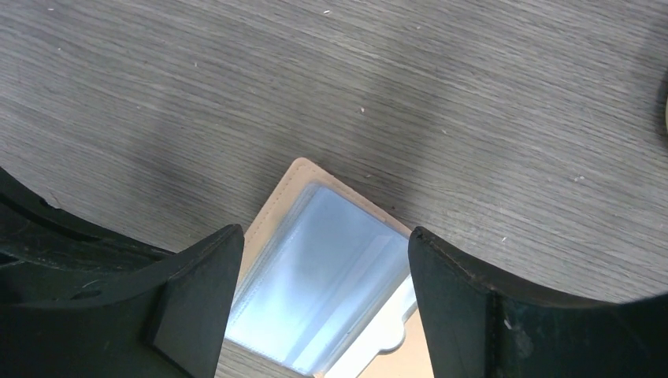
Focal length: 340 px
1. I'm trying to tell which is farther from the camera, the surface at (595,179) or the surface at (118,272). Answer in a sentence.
Of the surface at (595,179) and the surface at (118,272), the one farther from the camera is the surface at (595,179).
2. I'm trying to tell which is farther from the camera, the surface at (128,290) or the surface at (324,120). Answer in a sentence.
Of the surface at (128,290) and the surface at (324,120), the one farther from the camera is the surface at (324,120).
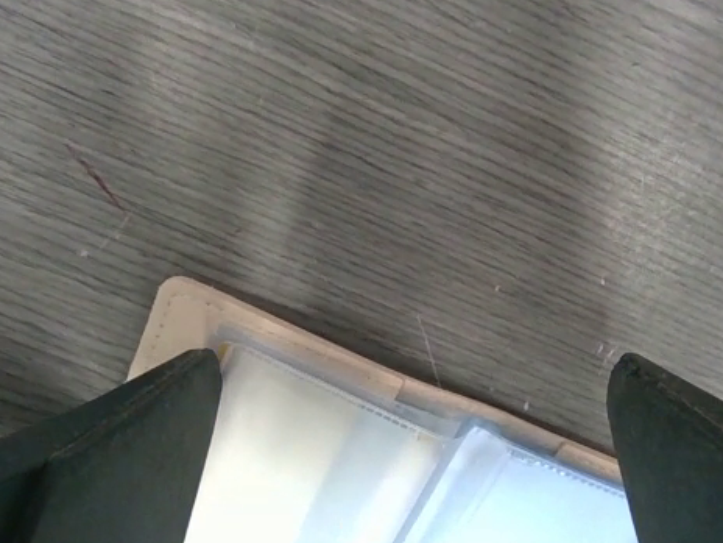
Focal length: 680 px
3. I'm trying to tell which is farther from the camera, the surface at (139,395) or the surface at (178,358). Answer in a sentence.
Of the surface at (139,395) and the surface at (178,358), the one farther from the camera is the surface at (178,358).
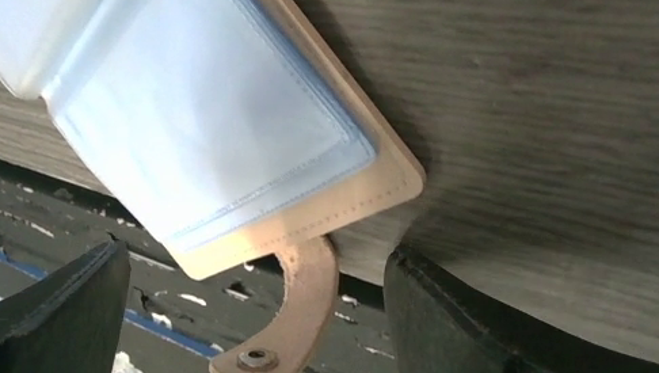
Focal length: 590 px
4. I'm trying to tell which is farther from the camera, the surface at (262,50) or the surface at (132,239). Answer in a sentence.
Of the surface at (262,50) and the surface at (132,239), the one farther from the camera is the surface at (132,239).
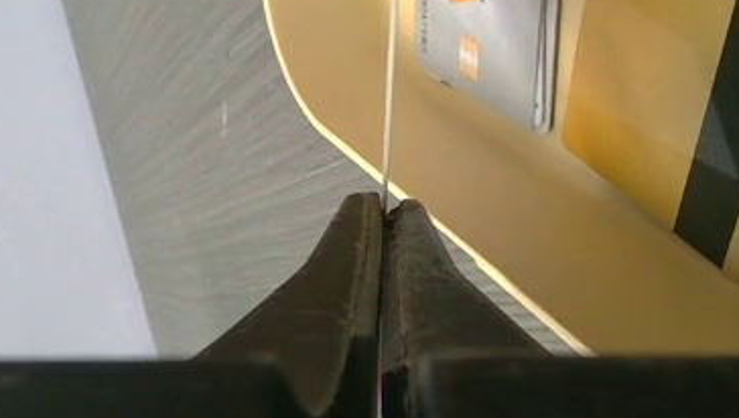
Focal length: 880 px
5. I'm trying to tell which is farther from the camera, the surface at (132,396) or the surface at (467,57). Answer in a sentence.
Of the surface at (132,396) and the surface at (467,57), the one farther from the camera is the surface at (467,57).
